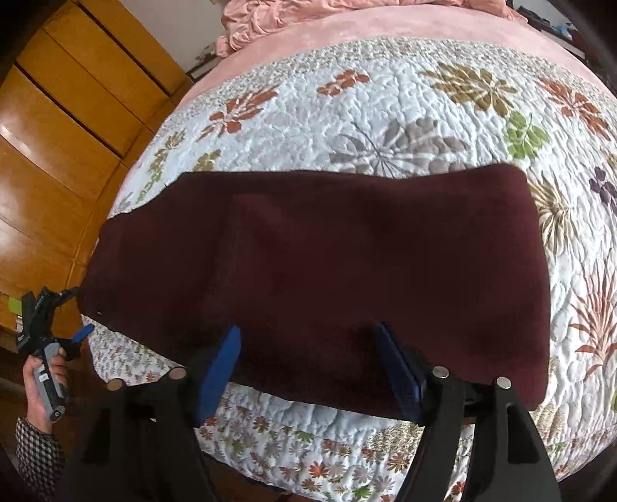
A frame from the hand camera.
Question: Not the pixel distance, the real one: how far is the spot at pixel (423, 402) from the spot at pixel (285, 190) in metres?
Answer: 0.173 m

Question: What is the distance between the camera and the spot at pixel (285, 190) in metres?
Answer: 0.187 m

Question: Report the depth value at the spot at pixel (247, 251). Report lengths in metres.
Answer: 0.175 m

